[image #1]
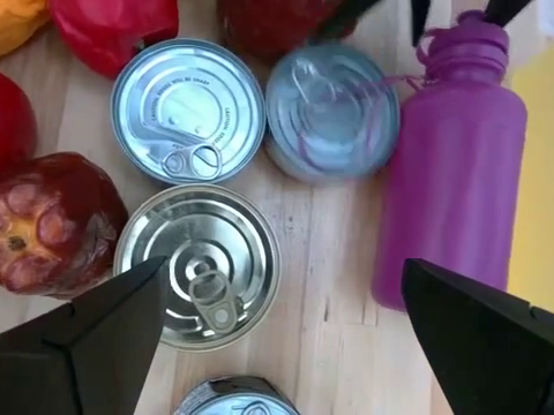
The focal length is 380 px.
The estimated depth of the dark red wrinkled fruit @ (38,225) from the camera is 14.0cm.
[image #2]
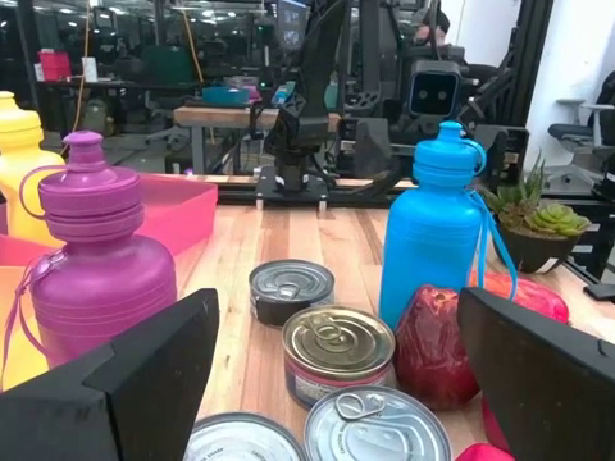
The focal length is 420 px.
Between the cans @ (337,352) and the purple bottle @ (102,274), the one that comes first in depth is the purple bottle.
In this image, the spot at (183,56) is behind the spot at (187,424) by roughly 347.3cm.
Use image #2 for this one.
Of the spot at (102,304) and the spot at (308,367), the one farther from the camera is the spot at (308,367).
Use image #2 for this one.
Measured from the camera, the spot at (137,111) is 405.0cm away.
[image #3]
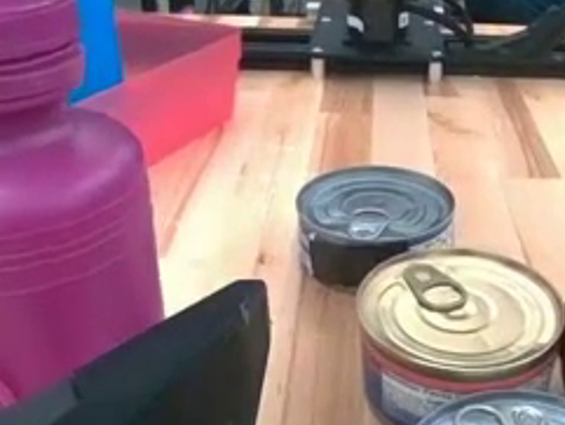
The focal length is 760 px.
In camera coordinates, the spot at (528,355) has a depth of 27.7cm.
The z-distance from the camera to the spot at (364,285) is 32.5cm.
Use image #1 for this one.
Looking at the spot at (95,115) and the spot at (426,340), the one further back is the spot at (95,115).
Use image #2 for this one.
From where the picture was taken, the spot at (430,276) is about 32.8cm away.
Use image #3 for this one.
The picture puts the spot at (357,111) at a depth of 61.1cm.
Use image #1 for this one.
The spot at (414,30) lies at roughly 25.5cm from the camera.
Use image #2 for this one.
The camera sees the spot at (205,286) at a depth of 46.2cm.
